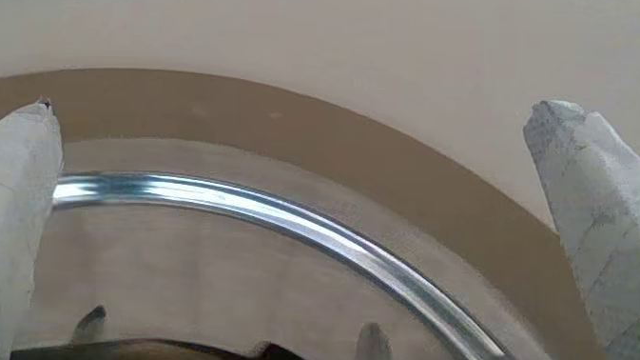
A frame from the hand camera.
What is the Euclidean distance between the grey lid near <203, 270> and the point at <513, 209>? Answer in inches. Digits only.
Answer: 3.9
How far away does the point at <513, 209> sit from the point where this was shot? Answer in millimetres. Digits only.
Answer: 201
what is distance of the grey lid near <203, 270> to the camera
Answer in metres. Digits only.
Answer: 0.169
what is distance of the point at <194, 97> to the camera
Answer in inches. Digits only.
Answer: 7.8
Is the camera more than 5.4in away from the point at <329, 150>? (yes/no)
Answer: yes
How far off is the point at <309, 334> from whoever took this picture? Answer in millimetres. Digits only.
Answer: 168
